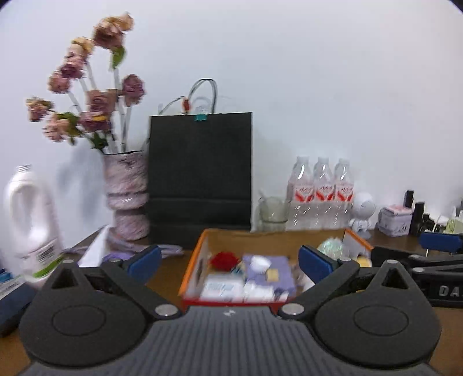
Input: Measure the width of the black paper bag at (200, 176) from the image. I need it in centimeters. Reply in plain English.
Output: I'd put it at 24.8 centimetres.
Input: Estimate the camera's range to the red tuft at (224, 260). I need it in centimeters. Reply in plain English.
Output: Approximately 40.9 centimetres.
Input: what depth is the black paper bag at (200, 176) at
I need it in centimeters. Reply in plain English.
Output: Maybe 49.5 centimetres.
